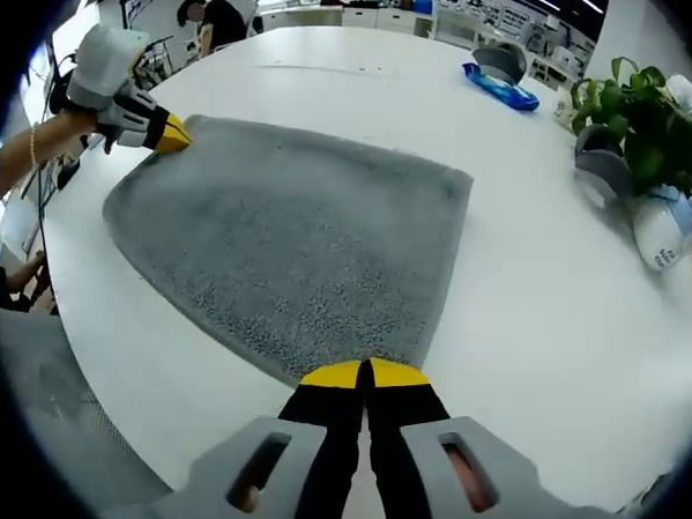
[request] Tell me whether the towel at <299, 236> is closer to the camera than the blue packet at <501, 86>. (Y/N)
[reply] Y
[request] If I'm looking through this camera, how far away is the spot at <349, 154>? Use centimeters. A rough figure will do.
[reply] around 18 cm
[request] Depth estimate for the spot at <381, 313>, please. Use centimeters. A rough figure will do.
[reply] around 13 cm
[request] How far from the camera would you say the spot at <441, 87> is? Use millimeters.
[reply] around 318 mm
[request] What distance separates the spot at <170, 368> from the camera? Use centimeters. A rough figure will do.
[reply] around 12 cm
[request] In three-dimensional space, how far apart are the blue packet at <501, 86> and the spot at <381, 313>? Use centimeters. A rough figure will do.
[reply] around 49 cm
